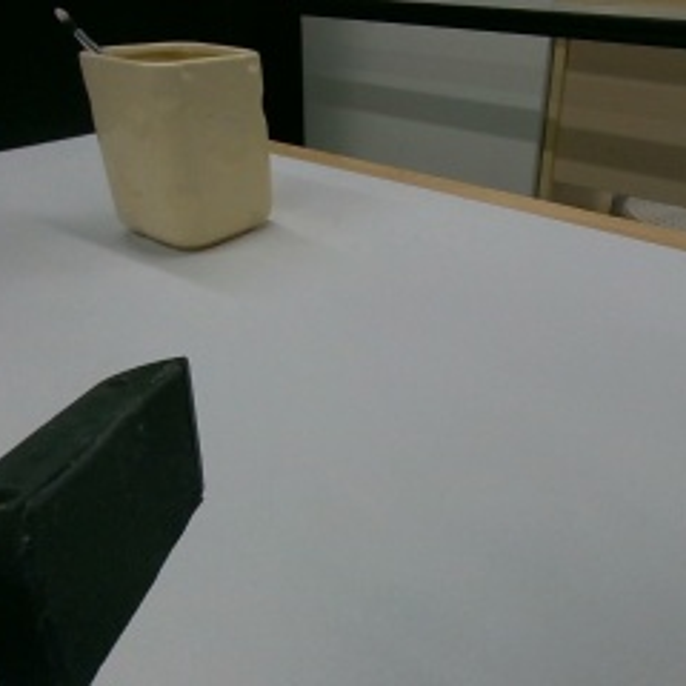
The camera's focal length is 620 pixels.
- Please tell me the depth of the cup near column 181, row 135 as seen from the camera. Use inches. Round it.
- 14 inches
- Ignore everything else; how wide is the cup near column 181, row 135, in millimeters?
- 97 millimeters
